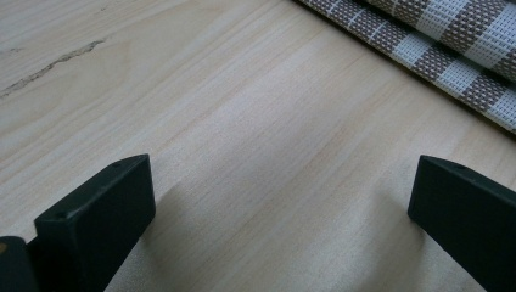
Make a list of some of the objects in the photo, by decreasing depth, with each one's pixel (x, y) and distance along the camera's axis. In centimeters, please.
brown white checkered cloth: [489, 94], 11.1 cm
brown white checkered cloth: [482, 31], 10.5 cm

